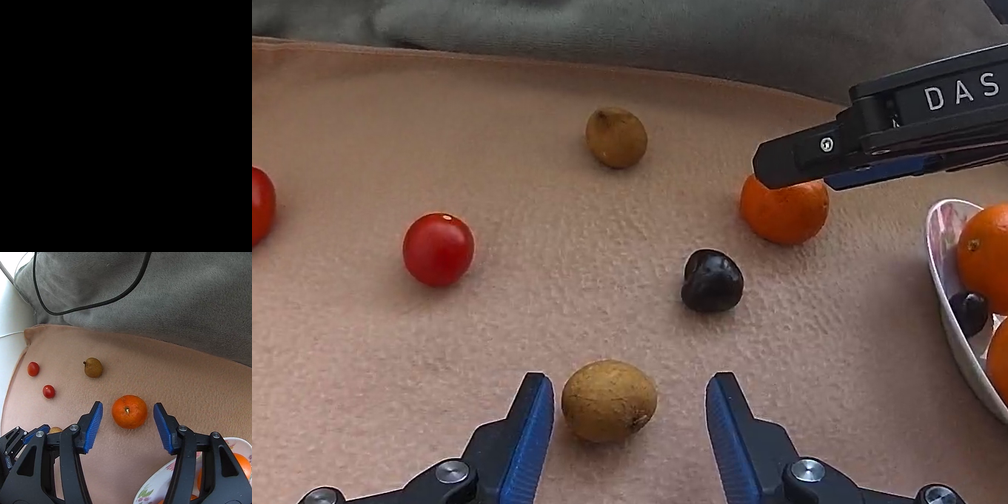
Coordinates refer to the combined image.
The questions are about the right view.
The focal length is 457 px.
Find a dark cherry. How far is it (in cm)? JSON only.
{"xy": [711, 281], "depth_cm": 16.2}
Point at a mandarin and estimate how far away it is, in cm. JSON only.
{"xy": [785, 210], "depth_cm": 18.7}
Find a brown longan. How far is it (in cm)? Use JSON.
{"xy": [609, 399], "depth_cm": 12.0}
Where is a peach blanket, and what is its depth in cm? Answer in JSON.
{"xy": [342, 354], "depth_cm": 12.3}
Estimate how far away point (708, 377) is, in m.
0.153
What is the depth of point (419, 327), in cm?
13.7
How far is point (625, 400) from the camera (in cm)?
12.1
